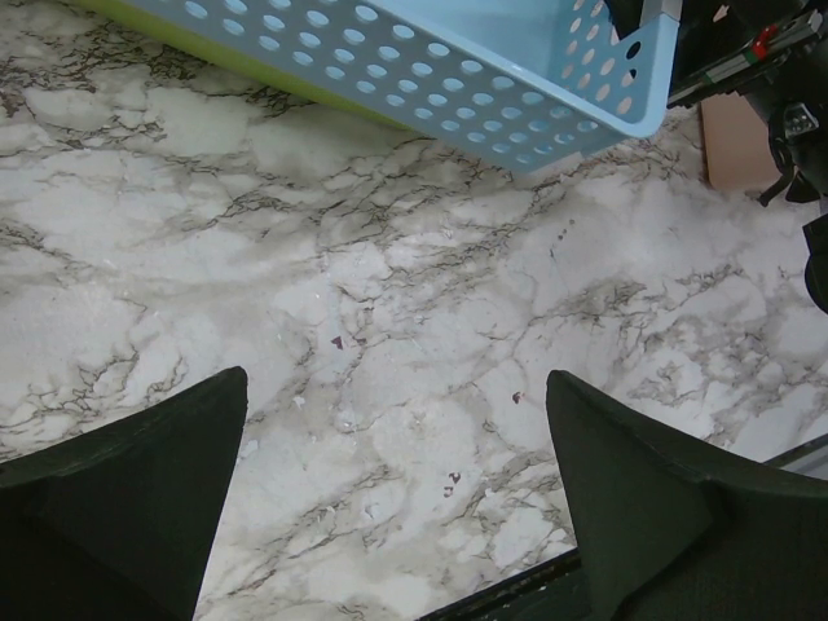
Operator: What's the forward offset of the blue basket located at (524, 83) from the fingertips along the tool axis?
1) 15.7 inches 2) 4.8 inches 3) 28.4 inches 4) 8.7 inches
Robot: 2
Operator: You're trying to reach the blue basket. Move left or right?
1) left 2) right
Robot: 2
